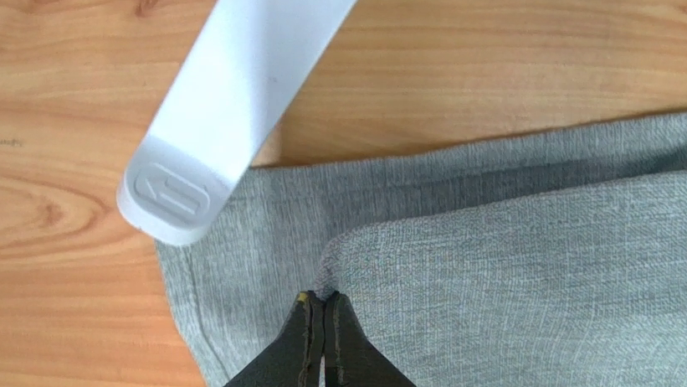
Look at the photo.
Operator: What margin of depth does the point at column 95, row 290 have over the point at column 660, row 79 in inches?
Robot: roughly 1.1 inches
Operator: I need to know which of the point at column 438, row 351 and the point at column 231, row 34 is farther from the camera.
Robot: the point at column 438, row 351
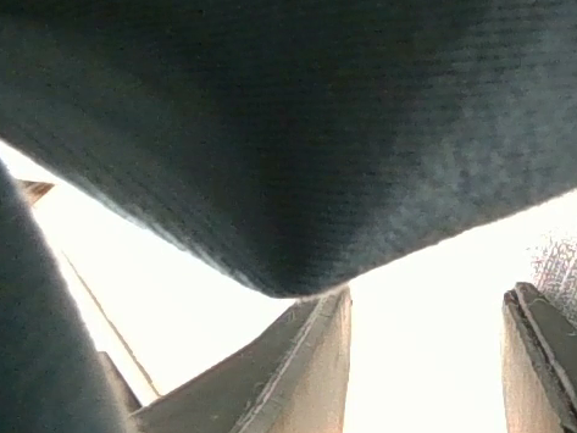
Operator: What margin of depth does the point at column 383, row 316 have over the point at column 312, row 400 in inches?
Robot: roughly 3.0 inches
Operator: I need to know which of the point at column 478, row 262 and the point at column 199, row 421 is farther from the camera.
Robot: the point at column 478, row 262
